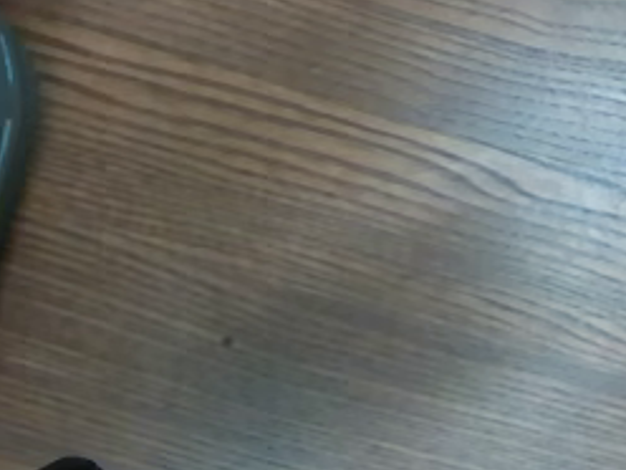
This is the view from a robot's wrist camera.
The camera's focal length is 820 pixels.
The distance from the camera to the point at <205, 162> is 31.9 cm.
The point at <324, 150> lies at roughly 31.2 cm from the camera.
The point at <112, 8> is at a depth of 31.9 cm.
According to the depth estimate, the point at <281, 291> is 32.0 cm from the camera.
